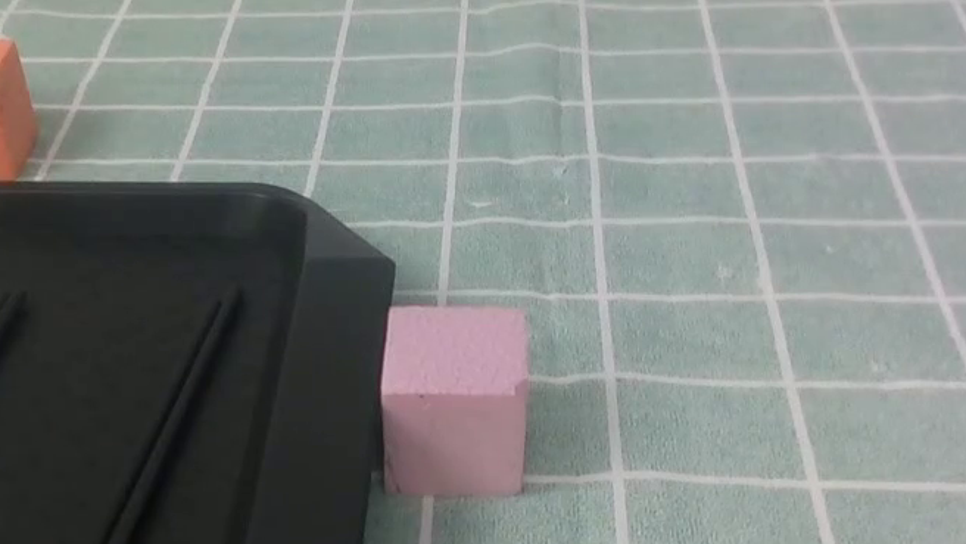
Query: Please check if the small pale pink cube's width goes beyond 0.051m.
Result: No.
